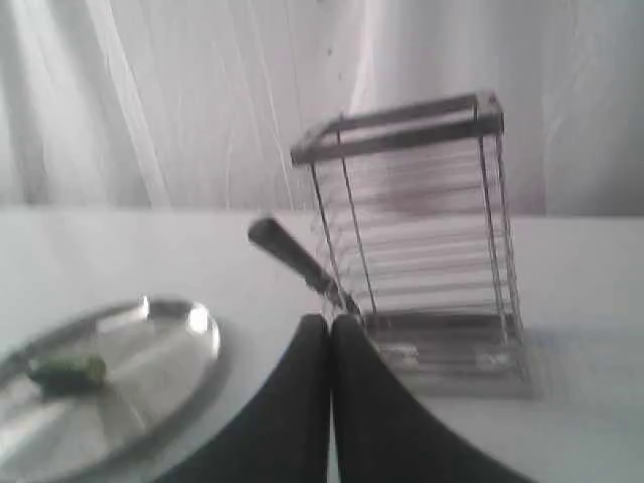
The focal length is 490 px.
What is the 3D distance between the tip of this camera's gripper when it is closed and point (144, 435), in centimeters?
37.7

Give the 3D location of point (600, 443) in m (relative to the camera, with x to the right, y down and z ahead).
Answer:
(0.190, 0.152, 0.341)

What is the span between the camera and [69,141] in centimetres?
120.7

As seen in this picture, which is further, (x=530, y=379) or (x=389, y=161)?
(x=389, y=161)

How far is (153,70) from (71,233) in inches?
14.48

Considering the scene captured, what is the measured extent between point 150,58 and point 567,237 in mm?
833

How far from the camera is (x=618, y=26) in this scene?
2.069 feet

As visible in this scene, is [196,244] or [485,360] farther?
[196,244]

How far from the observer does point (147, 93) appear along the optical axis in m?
1.05

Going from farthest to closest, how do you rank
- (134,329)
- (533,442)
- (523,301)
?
1. (134,329)
2. (523,301)
3. (533,442)

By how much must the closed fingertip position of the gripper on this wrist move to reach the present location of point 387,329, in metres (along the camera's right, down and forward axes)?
(0.069, 0.079, 0.386)

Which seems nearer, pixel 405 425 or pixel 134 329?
pixel 405 425

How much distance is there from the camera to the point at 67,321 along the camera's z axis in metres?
0.61

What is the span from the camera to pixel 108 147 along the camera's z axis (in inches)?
45.75

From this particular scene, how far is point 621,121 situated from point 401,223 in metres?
0.32

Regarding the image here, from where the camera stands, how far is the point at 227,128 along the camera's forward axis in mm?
993

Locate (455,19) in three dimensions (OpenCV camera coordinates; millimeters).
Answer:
(193, -290, 720)

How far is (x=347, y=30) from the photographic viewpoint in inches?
31.72

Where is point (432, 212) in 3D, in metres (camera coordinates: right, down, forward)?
(0.180, -0.013, 0.803)

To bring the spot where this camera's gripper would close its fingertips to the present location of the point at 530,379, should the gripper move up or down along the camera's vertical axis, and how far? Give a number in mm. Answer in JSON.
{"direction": "down", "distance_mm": 98}

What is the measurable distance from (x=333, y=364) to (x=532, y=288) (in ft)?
1.64

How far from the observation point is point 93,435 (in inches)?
17.43

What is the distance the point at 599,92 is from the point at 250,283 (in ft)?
1.75

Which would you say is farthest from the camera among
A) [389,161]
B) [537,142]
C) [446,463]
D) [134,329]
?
[389,161]

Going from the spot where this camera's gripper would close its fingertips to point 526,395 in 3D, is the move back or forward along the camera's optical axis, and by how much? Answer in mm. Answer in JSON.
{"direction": "forward", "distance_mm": 274}

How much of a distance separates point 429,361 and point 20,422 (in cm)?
38.6

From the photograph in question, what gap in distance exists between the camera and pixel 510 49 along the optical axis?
0.70 metres
